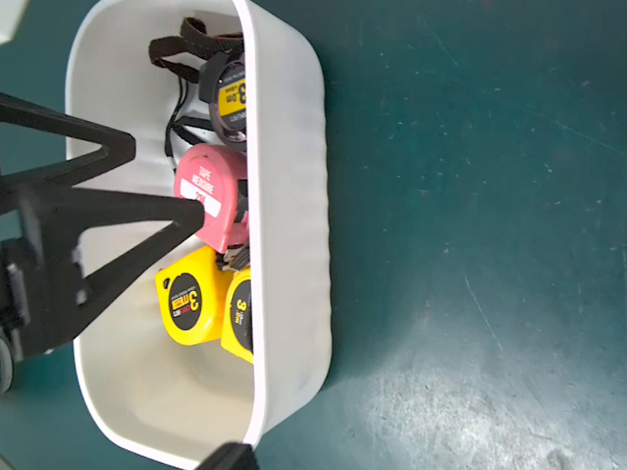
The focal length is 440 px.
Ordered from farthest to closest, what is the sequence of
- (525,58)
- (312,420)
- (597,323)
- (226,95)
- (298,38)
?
(312,420)
(226,95)
(298,38)
(525,58)
(597,323)

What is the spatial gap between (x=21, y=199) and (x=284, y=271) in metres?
0.104

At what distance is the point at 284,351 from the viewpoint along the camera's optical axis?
23.9cm

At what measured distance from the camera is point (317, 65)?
26.6 centimetres

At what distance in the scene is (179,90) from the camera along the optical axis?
350mm

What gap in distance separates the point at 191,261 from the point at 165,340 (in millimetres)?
63

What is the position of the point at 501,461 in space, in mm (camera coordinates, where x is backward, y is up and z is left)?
(-212, -110, -96)

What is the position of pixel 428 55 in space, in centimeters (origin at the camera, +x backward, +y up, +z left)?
(-23.6, 9.4, -6.3)

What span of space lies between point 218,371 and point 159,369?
0.037 metres

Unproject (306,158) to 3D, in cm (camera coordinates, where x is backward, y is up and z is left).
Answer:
(-25.5, 4.0, 0.2)

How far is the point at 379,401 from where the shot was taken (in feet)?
0.860

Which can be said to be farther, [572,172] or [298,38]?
[298,38]

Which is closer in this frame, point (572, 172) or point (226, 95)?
point (572, 172)

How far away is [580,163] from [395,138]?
10.5cm

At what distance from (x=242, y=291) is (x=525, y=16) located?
0.215 m

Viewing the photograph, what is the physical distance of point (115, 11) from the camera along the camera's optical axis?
1.025 ft

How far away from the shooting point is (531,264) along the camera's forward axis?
199 mm

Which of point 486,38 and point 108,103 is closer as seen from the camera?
point 486,38

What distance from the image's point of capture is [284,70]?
238 millimetres

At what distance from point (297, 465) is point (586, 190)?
24.4cm

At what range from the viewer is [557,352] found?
19.1 centimetres

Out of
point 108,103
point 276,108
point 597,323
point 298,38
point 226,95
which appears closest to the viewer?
point 597,323

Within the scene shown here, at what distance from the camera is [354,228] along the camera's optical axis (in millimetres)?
271
